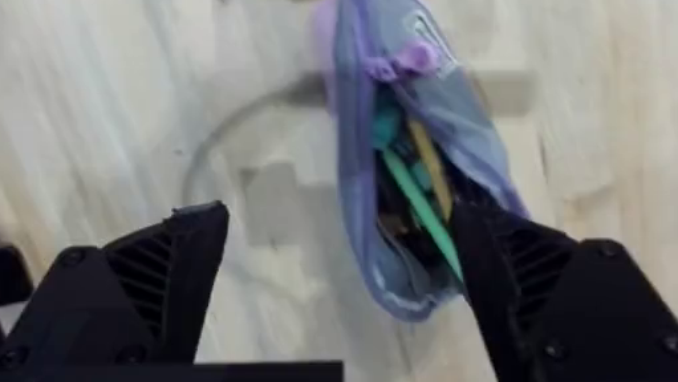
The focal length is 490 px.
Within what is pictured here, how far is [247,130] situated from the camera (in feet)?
1.16

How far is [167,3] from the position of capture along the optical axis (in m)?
0.33

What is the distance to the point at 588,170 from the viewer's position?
35.3 cm

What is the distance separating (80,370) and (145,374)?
0.60 inches

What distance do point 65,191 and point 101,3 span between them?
0.14 metres

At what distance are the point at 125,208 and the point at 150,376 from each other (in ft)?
0.98

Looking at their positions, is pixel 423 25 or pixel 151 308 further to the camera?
pixel 423 25

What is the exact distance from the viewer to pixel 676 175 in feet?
1.16

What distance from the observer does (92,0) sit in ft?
1.09

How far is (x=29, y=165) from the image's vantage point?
14.30 inches

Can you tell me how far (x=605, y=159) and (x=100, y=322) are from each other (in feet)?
1.13

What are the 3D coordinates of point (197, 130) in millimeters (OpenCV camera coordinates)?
(-104, -44, 354)

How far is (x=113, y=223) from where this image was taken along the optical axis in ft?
1.22

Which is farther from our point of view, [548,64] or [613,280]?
[548,64]

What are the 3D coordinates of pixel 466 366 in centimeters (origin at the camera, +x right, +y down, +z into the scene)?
(10.2, 14.1, 39.3)

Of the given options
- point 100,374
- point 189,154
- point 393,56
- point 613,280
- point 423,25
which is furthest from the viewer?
point 189,154

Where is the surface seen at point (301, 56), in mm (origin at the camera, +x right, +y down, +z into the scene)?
(-26, -94, 339)

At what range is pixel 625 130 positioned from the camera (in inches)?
13.61

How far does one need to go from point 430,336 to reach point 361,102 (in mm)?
221

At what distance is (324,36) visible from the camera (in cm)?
32.9

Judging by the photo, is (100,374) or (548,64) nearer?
(100,374)

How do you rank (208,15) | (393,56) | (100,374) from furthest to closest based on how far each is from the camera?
(208,15)
(393,56)
(100,374)

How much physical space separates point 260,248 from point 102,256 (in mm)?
232
